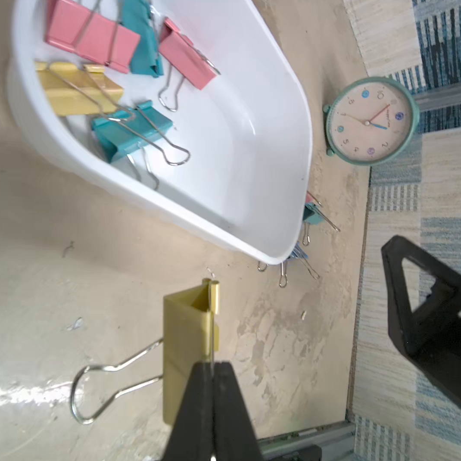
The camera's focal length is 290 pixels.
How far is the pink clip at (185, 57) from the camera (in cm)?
22.1
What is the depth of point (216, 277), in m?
0.28
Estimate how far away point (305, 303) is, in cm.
44.5
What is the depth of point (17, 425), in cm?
15.6
